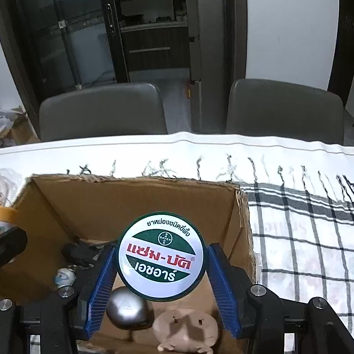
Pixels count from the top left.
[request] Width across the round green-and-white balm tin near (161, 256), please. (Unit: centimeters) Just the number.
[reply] 4.8
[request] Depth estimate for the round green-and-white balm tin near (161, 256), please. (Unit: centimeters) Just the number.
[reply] 10.9
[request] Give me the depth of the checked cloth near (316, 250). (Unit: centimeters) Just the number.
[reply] 27.2
